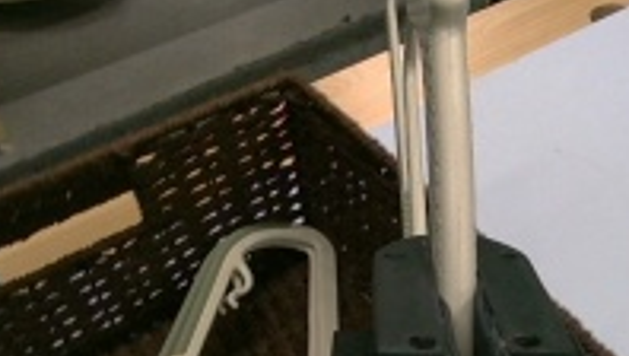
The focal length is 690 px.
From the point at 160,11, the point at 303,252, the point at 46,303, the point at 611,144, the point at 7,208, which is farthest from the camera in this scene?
the point at 160,11

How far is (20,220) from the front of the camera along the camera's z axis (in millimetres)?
312

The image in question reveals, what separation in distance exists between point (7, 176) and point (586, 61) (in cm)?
120.4

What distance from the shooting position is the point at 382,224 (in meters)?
0.326

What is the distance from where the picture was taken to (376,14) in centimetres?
175.9

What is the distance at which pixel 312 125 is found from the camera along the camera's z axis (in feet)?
1.127

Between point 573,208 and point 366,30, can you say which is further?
point 366,30

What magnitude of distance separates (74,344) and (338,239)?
15.0 centimetres

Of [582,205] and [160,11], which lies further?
[160,11]

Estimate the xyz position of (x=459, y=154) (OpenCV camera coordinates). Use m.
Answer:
(0.018, -0.003, 0.087)

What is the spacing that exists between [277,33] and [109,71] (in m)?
0.401

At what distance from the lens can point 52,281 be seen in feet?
1.111

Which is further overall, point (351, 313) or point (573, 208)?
point (573, 208)

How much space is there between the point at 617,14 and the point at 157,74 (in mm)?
1219

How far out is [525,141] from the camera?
18.85 inches

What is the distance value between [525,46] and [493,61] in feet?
0.126

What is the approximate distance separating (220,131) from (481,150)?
20.7 centimetres

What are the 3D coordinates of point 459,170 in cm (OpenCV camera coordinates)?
(1.8, -0.1, 8.7)

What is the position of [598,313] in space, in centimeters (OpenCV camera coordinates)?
(16.0, 7.5, 36.9)

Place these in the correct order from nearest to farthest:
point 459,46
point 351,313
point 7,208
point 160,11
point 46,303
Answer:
point 459,46 < point 7,208 < point 46,303 < point 351,313 < point 160,11

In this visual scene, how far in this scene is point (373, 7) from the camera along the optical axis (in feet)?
5.850

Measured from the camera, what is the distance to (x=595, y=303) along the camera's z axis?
37.4 centimetres

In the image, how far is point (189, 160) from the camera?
0.344 metres
